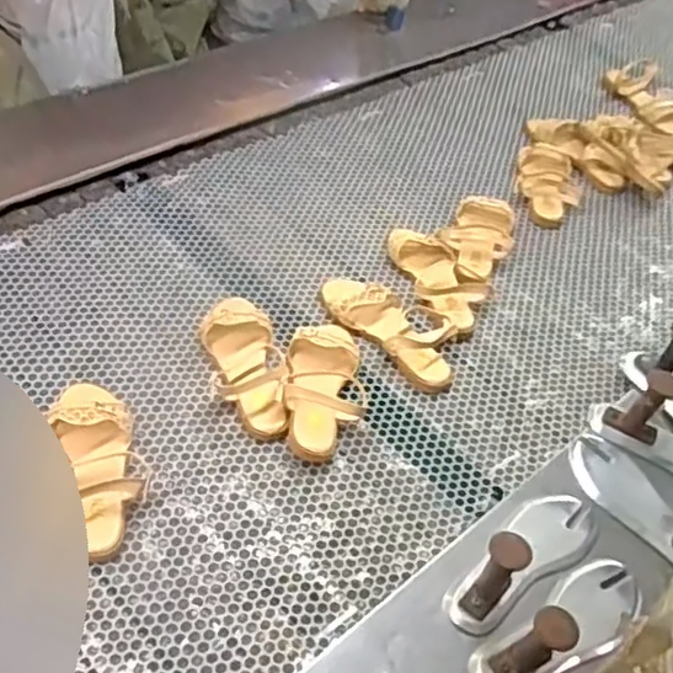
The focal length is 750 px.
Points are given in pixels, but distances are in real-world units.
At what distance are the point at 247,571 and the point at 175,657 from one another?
12.6 cm

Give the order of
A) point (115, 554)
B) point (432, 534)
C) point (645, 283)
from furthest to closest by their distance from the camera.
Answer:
point (645, 283)
point (432, 534)
point (115, 554)

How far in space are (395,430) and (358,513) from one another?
14.9 cm

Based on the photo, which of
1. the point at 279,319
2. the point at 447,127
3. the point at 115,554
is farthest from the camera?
the point at 447,127

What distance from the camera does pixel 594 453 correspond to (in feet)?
3.258

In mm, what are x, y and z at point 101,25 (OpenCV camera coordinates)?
(-627, -821, 2021)

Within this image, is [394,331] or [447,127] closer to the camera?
[394,331]

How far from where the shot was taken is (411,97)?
166.5 centimetres

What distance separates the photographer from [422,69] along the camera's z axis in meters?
1.745

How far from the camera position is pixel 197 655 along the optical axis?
74.3 cm

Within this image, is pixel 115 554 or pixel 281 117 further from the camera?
pixel 281 117

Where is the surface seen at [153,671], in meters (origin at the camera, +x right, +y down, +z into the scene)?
(-0.188, 0.343, 0.728)

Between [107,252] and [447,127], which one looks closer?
[107,252]

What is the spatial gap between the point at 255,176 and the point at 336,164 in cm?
16.8

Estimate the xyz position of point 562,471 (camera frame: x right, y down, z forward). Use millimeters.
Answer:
(292, 178, 985)

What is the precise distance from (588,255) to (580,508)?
59.0 cm

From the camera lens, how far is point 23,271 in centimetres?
110.9

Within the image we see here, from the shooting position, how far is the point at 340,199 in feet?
4.596

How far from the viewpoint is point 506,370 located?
112.5 cm

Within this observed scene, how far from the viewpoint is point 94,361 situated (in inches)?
39.72

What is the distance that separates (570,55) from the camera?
1926 mm

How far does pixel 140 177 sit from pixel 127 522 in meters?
0.688

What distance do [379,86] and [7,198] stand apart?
2.727 ft
